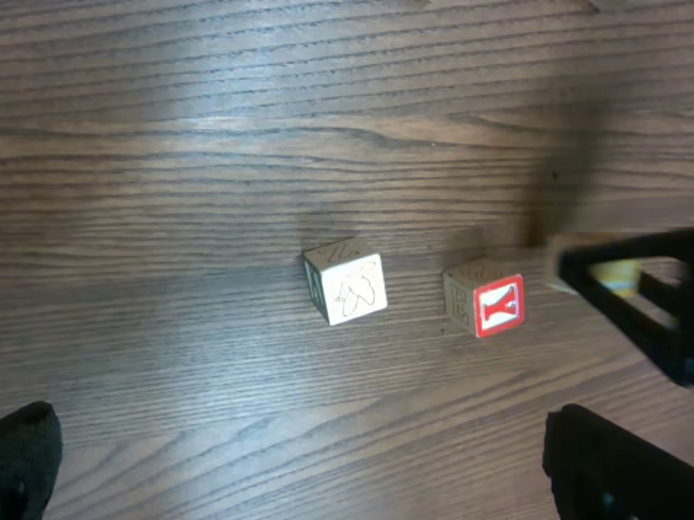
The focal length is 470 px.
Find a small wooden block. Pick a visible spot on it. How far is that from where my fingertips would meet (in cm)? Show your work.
Where the fingertips would meet: at (293, 429), depth ≈ 9.5 cm
Small wooden block: at (485, 291), depth ≈ 24.4 cm
Ahead = object depth - fingertip depth = 24.4 - 9.5 = 14.9 cm
Right of the fingertips ≈ 9.8 cm
Down from the fingertips ≈ -1.9 cm
Total distance = √(ahead² + right² + down²) = √(14.9² + 9.8² + (-1.9)²) = 17.9 cm
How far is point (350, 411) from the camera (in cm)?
28.4
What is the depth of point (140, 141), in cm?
20.8
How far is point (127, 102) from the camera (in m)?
0.202
